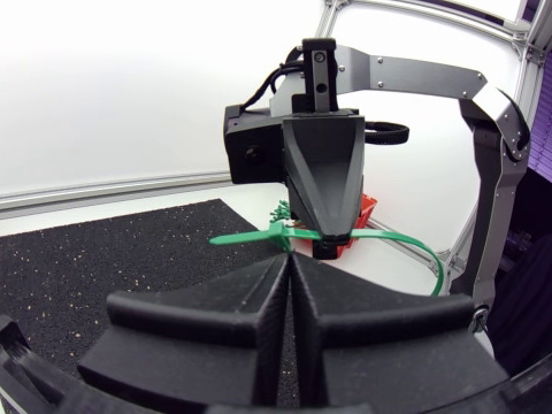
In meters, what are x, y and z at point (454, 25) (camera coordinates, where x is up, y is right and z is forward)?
(0.547, 0.545, 0.510)

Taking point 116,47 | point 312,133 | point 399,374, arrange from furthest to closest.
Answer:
point 116,47, point 312,133, point 399,374

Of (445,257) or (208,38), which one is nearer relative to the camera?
(208,38)

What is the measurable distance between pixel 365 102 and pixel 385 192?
303mm

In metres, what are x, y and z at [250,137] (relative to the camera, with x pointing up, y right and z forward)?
(0.051, -0.019, 0.188)

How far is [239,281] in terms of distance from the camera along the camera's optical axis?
0.067 metres

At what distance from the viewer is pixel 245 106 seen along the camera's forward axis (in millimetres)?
254

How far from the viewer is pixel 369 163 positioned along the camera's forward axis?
804mm

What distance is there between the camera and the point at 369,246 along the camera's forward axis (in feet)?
2.365

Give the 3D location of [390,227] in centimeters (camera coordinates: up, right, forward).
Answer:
(-7.0, 37.3, 79.5)

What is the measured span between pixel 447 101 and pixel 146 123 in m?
0.831

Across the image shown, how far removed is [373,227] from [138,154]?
2.382 ft

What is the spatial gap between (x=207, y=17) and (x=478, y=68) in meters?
0.772

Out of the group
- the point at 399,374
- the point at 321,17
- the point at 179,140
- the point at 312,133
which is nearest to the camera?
the point at 399,374

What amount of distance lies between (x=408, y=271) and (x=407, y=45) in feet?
2.277

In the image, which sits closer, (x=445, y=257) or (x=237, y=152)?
(x=237, y=152)

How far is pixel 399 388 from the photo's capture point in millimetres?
27

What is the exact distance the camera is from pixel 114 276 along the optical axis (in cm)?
34.5

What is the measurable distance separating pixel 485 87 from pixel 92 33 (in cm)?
66.3

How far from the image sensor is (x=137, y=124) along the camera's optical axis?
21.14 inches

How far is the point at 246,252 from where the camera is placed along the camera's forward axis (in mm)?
524

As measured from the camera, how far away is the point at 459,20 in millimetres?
478

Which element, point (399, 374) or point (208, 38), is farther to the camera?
point (208, 38)
